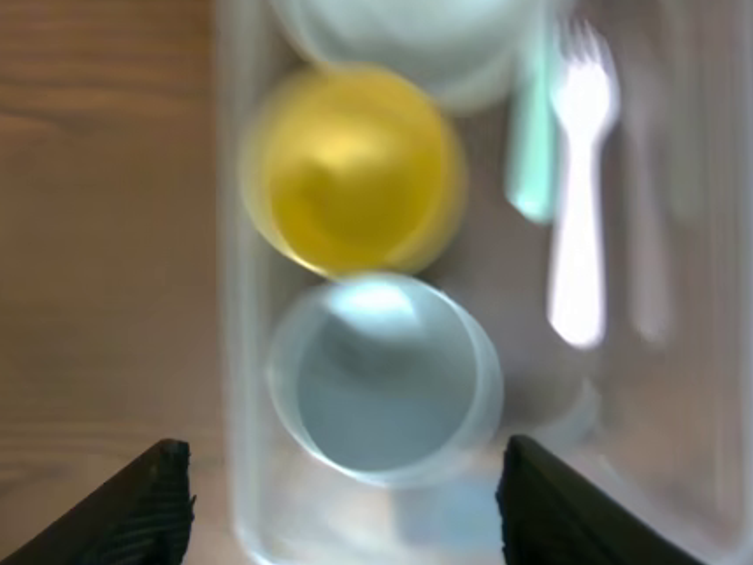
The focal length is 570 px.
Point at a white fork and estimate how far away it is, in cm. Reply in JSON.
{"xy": [587, 100], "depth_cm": 28.5}
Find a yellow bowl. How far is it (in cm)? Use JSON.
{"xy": [353, 160], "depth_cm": 26.5}
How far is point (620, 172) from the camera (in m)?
0.292
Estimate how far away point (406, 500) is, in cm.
29.6
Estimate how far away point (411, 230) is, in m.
0.256
